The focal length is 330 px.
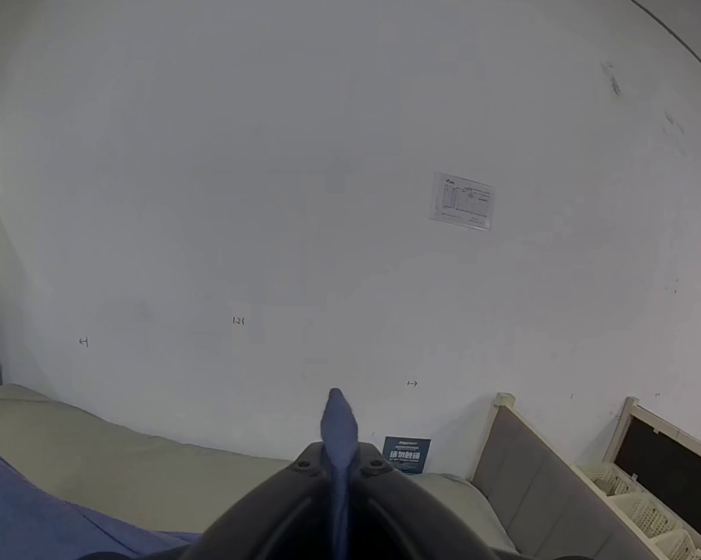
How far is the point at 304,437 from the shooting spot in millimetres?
1091

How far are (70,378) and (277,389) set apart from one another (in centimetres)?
91.5

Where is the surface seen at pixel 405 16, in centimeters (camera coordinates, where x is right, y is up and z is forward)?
(20.9, 99.6, 99.8)

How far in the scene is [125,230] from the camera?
39.64 inches

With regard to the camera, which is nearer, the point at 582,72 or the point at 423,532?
the point at 423,532

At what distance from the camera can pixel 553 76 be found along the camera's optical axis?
1.036m

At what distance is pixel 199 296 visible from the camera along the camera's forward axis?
40.90 inches

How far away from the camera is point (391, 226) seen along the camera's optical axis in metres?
1.059

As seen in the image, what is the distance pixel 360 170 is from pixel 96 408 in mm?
1372

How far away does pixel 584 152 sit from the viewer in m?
1.070

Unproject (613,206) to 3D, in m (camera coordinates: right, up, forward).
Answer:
(1.091, 0.328, 1.094)

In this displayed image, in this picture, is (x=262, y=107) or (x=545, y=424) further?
(x=545, y=424)

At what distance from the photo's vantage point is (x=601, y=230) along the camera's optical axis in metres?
1.101

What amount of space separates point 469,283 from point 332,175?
0.577 m

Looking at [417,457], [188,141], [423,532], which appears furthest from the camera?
[417,457]

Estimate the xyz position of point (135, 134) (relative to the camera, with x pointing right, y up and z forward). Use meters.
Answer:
(-0.777, 0.548, 0.985)

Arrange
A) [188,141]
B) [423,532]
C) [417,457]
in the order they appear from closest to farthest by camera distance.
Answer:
1. [423,532]
2. [188,141]
3. [417,457]

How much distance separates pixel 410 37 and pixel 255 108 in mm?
614

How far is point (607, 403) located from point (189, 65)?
7.342ft

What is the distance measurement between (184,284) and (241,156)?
0.466 meters

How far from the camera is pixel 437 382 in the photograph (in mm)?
1106

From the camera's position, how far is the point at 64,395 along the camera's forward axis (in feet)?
3.337
